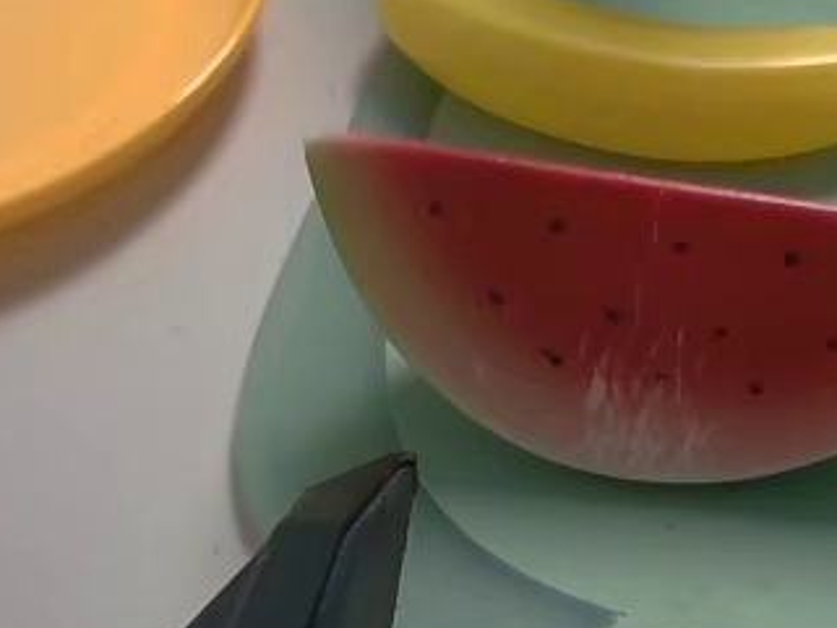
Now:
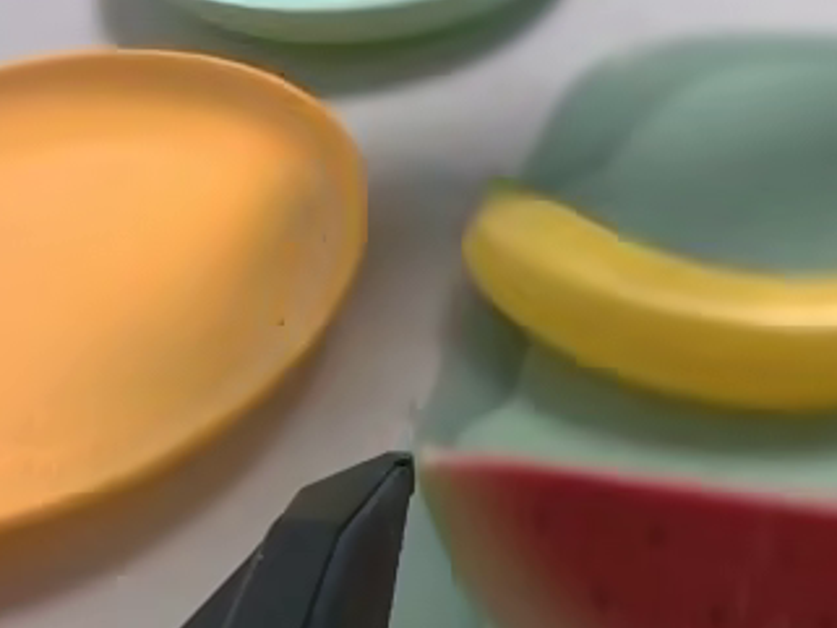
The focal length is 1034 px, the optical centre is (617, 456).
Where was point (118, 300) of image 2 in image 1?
[6, 46]
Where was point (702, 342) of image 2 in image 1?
[619, 92]
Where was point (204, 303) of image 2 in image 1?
[100, 50]
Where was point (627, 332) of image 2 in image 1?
[542, 81]
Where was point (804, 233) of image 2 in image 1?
out of view
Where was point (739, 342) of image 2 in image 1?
[657, 92]
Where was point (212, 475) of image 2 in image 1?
[111, 221]
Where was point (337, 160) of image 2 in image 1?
out of view
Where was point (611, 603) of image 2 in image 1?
[506, 301]
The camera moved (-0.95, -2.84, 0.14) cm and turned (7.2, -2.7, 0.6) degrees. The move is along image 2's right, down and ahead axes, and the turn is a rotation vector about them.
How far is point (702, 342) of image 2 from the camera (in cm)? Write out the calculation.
In image 1: (619, 92)
Lens distortion: small
Corrected for the turn = (619, 92) rotated by (-7.2, 2.7, -0.6) degrees = (664, 232)
Disparity in y = 232 - 342 = -110 px
Pixels from centre = 232 - 456 = -224 px
Depth = (focal length · move down - pixels from centre · move ahead) / disparity = (1034 · (-2.84) - (-224) · 0.14) / (-110) = (-2936.56 - (-31.36)) / (-110) = -2905.2 / (-110) = 26.4 cm
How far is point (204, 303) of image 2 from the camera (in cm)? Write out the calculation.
In image 1: (100, 50)
Lens distortion: small
Corrected for the turn = (100, 50) rotated by (-7.2, 2.7, -0.6) degrees = (175, 205)
Disparity in y = 205 - 303 = -98 px
Pixels from centre = 205 - 456 = -251 px
Depth = (focal length · move down - pixels from centre · move ahead) / disparity = (1034 · (-2.84) - (-251) · 0.14) / (-98) = (-2936.56 - (-35.14)) / (-98) = -2901.42 / (-98) = 29.6 cm
